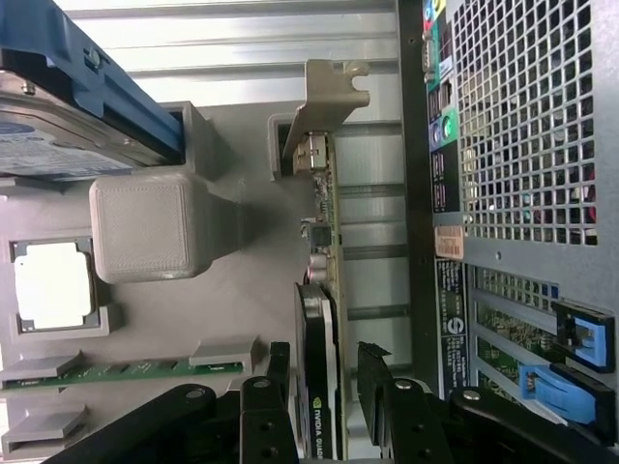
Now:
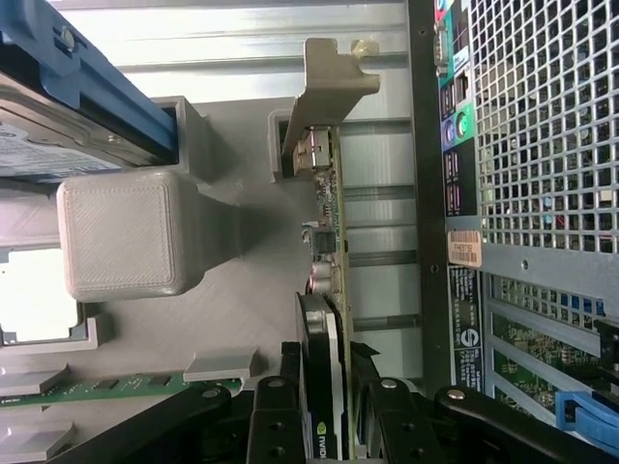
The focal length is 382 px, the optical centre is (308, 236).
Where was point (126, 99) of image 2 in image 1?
[140, 106]
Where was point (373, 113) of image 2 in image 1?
[366, 116]
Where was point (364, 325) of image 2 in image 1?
[358, 314]
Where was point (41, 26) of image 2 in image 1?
[74, 49]
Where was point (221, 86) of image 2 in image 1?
[223, 90]
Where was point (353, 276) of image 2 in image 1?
[347, 268]
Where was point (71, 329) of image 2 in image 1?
[84, 317]
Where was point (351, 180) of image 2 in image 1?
[345, 178]
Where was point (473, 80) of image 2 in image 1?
[456, 87]
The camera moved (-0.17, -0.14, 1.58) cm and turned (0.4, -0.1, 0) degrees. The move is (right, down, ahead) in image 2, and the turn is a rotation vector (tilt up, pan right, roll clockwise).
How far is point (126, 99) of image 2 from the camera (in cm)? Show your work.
Same point in image 1: (140, 106)
Lens distortion: small
Without the rotation = (140, 106) rotated by (-0.4, 0.1, 0) degrees = (141, 109)
Shift in x = 141 - 126 = 15 px
Pixels from centre = 141 - 308 = -167 px
Depth = (focal length * move right - pixels from centre * move ahead) / shift = (382 * (-0.17) - (-167) * 1.58) / 15 = (-64.94 - (-263.86)) / 15 = 198.92 / 15 = 13.3 cm
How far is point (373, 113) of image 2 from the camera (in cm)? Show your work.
Same point in image 1: (366, 116)
Lens distortion: small
Without the rotation = (366, 116) rotated by (-0.4, 0.1, 0) degrees = (367, 119)
Shift in x = 367 - 373 = -6 px, too small to triangulate
Depth by eye ~ 23.0 cm
